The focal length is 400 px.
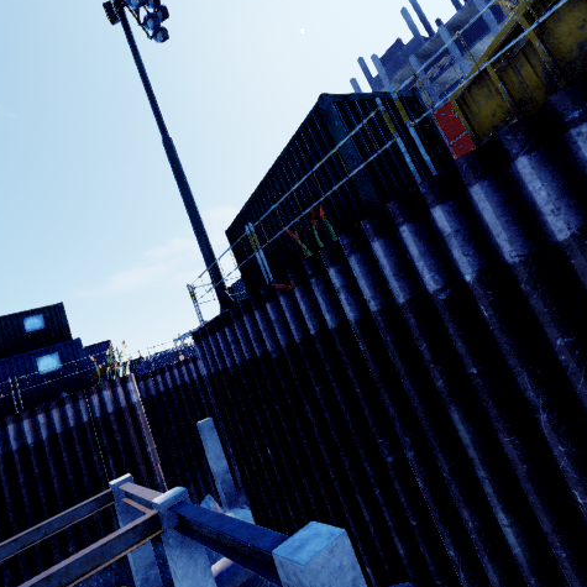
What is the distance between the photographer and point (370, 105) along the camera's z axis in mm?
7394

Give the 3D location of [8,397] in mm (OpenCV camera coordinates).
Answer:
(-12418, 4436, 16601)

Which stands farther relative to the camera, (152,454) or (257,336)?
(152,454)

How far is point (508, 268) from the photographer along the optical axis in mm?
4382

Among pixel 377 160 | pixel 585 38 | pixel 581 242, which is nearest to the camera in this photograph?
pixel 581 242

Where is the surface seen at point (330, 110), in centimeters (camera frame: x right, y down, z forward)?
(63, -324, 676)

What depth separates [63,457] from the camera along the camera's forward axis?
1516 cm

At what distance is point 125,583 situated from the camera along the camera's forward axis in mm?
14769

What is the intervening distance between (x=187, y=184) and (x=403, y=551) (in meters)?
9.76

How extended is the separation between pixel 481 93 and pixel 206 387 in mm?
20706

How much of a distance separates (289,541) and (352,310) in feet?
10.1

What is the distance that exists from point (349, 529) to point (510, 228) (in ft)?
20.4

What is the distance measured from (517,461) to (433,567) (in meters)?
2.52

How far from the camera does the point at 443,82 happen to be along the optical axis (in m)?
44.9

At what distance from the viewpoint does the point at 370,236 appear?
556cm

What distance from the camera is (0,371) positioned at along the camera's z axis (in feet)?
54.7

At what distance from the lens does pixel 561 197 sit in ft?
12.7

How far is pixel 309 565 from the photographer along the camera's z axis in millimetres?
4135

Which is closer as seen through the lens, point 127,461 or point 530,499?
point 530,499

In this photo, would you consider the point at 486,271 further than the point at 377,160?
No

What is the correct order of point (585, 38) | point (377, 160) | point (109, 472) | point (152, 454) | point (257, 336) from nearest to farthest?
point (585, 38), point (377, 160), point (257, 336), point (109, 472), point (152, 454)

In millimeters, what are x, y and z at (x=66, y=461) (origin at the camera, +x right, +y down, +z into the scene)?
(-8822, 6403, 15180)

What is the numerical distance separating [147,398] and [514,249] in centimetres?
2085
